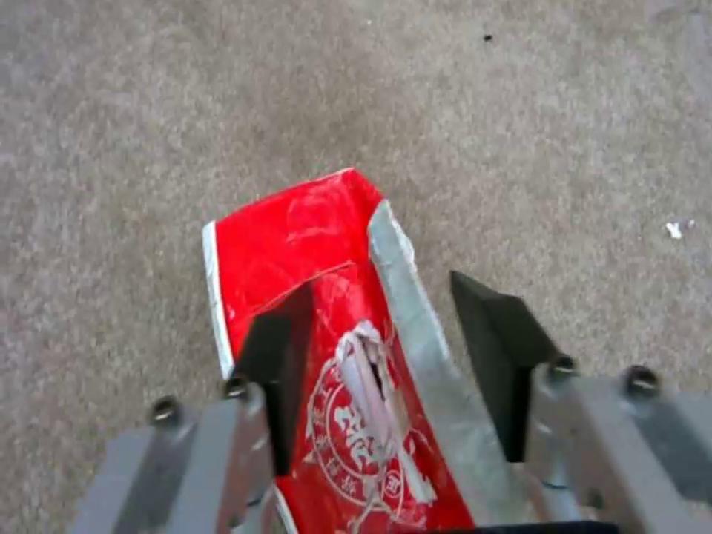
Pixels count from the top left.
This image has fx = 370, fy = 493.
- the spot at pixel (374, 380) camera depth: 11 cm
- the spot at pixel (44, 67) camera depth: 17 cm
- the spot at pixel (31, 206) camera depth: 15 cm
